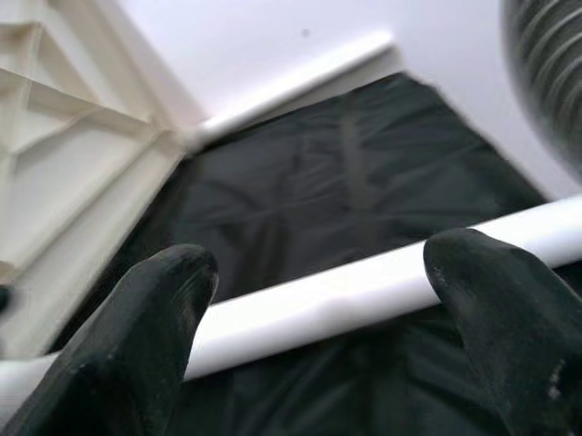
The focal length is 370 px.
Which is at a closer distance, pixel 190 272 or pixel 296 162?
pixel 190 272

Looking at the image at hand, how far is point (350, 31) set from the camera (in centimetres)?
50.1

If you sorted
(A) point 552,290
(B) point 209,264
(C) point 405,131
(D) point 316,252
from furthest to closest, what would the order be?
(C) point 405,131
(D) point 316,252
(B) point 209,264
(A) point 552,290

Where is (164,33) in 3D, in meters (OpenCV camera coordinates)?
(-0.181, -0.256, 0.521)

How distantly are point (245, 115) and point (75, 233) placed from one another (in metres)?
0.301

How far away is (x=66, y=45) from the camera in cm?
40.1

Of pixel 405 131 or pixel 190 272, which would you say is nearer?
pixel 190 272

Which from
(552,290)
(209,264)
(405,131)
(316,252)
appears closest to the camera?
(552,290)

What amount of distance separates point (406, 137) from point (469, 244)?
320mm

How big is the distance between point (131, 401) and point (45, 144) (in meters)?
0.373

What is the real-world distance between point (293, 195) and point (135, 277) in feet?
0.942

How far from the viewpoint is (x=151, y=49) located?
0.532 metres

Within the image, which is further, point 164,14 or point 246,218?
point 164,14

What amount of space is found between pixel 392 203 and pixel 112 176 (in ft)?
1.059

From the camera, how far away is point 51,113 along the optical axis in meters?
0.366

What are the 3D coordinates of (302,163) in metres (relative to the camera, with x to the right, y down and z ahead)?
(0.012, -0.057, 0.419)

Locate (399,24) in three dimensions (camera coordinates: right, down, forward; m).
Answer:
(0.144, -0.253, 0.491)

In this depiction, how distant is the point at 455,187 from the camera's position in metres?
0.279

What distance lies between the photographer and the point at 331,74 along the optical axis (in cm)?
53.0

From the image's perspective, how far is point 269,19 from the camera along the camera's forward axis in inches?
19.86

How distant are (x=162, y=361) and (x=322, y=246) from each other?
0.680ft

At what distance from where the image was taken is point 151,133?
1.716 feet

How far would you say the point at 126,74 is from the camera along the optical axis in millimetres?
507
